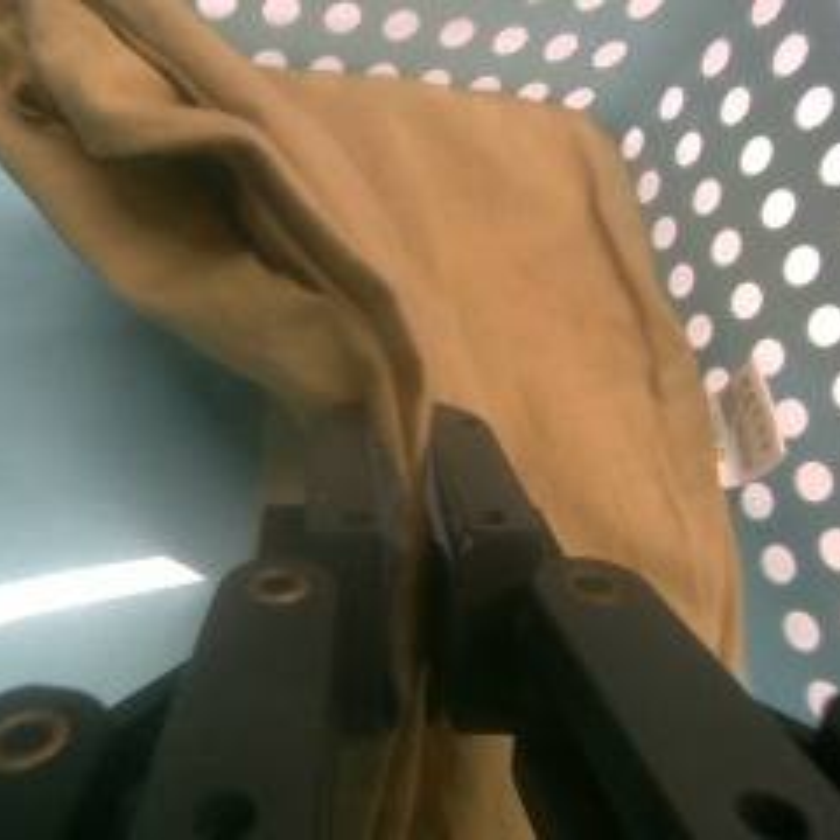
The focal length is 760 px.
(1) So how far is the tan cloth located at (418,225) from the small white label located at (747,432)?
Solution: 9.3 centimeters or so.
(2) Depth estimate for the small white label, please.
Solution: Close to 18.0 centimeters.
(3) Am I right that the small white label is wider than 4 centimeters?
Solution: no
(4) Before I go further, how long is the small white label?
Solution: That's around 2.5 centimeters.
